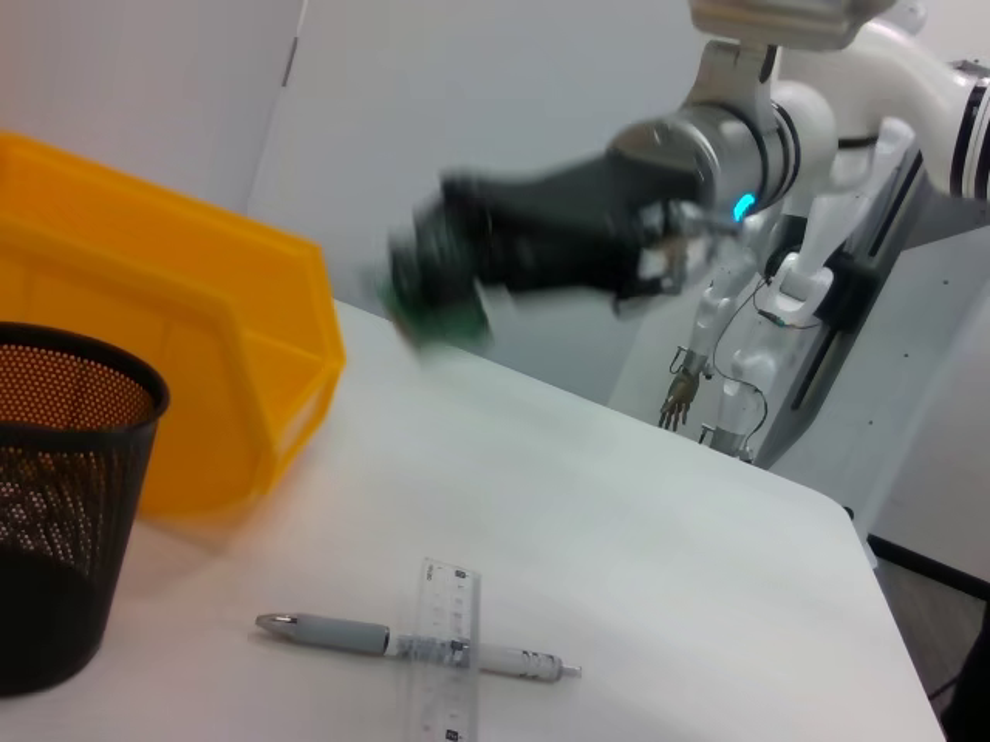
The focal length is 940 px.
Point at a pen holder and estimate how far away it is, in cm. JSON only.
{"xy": [62, 495], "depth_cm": 29.8}
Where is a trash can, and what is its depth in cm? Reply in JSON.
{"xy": [187, 342], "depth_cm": 40.4}
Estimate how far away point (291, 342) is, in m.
0.534
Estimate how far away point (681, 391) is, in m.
2.437
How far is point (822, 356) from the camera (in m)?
1.962
